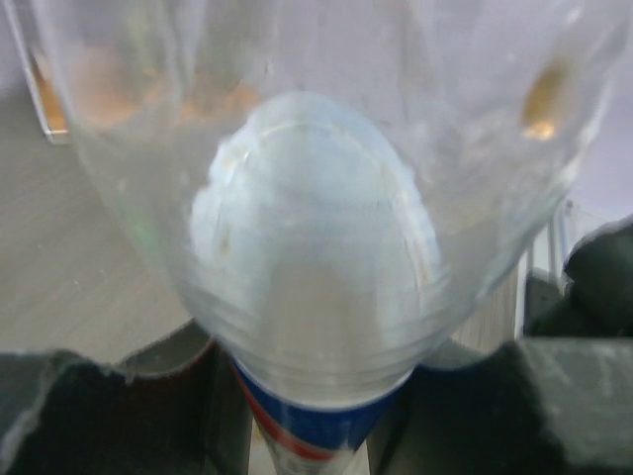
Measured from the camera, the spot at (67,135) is forty-seven centimetres away.
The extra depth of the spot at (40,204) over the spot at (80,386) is thirty-five centimetres.
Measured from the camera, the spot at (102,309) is thirty-two centimetres away.
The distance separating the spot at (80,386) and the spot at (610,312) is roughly thirty-seven centimetres.
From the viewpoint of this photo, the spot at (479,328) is thirty-eight centimetres away.
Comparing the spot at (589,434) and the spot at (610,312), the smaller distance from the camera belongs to the spot at (589,434).
